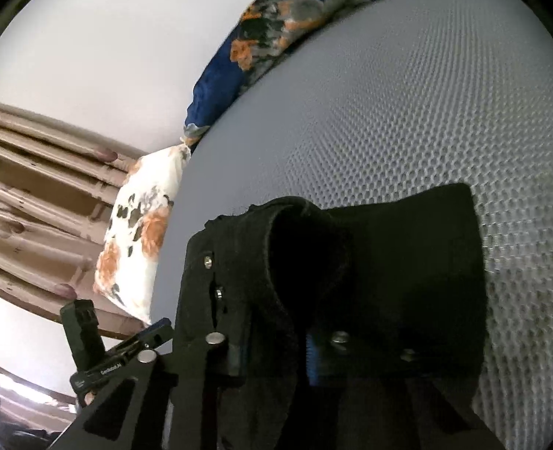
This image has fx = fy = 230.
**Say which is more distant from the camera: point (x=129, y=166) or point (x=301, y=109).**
point (x=129, y=166)

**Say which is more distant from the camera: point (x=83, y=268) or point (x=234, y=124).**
point (x=83, y=268)

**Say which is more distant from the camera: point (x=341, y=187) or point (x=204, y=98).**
point (x=204, y=98)

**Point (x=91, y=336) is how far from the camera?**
around 19.8 cm

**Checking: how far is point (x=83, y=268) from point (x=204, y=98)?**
around 100.7 cm

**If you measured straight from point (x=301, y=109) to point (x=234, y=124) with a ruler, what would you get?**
around 22.6 cm

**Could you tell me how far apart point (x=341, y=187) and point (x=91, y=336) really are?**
around 34.1 cm

